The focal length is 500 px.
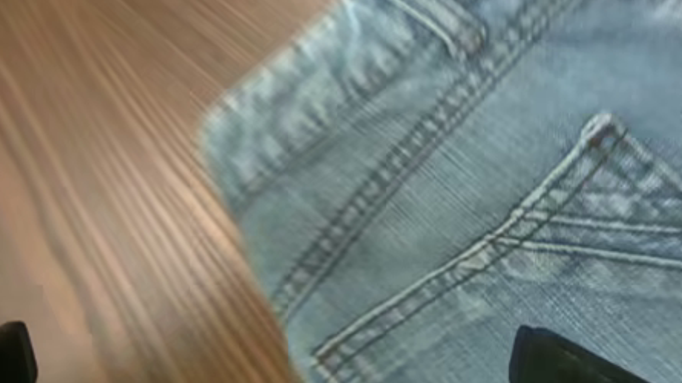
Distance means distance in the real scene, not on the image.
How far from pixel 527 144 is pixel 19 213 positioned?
1.013 ft

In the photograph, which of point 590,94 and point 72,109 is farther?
point 72,109

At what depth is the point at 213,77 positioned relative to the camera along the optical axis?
0.252m

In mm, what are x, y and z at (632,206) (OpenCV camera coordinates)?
(88, 4, 163)

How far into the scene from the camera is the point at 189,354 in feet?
0.828

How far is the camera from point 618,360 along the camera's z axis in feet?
0.558

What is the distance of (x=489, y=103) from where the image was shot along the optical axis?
17.1cm

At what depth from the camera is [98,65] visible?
11.16 inches

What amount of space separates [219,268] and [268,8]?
0.434 feet

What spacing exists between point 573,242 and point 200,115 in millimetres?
180

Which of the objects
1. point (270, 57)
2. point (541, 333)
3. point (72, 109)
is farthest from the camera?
point (72, 109)

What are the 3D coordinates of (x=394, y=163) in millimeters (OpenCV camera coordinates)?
(18, -10, 178)

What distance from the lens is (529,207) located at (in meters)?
0.169

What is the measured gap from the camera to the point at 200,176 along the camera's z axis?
252 mm

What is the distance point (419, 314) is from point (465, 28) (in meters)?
0.101

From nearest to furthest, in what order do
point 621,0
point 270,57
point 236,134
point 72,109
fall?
point 621,0
point 236,134
point 270,57
point 72,109

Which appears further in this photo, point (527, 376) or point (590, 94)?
point (590, 94)

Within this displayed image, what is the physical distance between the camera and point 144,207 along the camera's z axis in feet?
0.873

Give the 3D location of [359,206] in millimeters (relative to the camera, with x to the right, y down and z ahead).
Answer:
(6, 5, 182)

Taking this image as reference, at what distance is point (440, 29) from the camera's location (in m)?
0.174

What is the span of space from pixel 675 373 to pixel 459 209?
0.080 meters

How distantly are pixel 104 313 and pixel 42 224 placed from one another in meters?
0.078

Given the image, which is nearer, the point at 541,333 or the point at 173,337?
the point at 541,333
